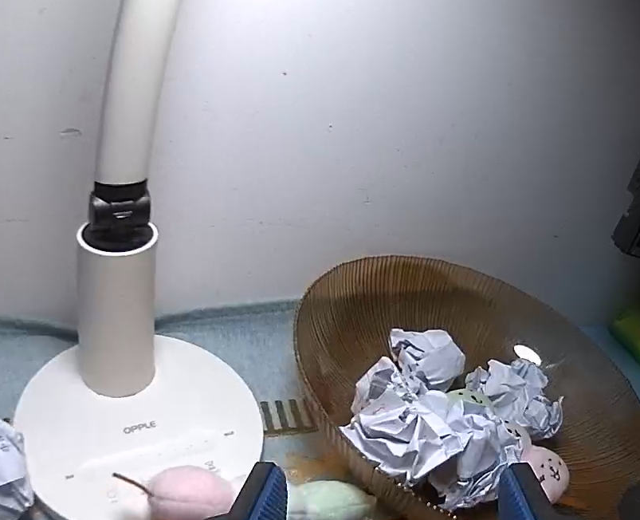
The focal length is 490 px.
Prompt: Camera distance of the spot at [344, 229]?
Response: 0.380 m.

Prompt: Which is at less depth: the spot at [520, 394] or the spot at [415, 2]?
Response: The spot at [415, 2].

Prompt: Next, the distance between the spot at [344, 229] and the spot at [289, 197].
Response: 0.054 m.

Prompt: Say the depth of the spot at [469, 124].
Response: 0.364 m.

